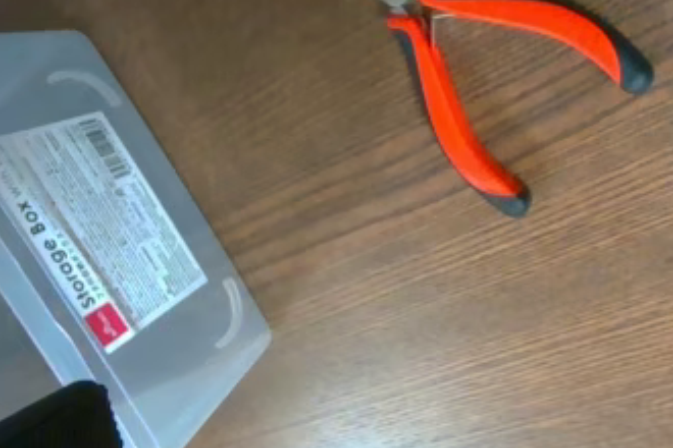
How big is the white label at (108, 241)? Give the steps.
Physical size ≈ 8.1 cm
Edges: (32, 129), (158, 314)
Apparent size = √((158 - 32)² + (314 - 129)²) = 224 px
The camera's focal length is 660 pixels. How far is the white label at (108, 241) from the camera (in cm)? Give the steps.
Distance = focal length × physical size / apparent size = 660 × 8.1 / 224 = 23.9 cm
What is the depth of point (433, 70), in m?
0.23
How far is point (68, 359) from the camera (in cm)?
21.2
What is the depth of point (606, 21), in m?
0.22
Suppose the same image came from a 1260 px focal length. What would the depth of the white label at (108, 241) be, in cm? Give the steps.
Distance = focal length × physical size / apparent size = 1260 × 8.1 / 224 = 45.6 cm
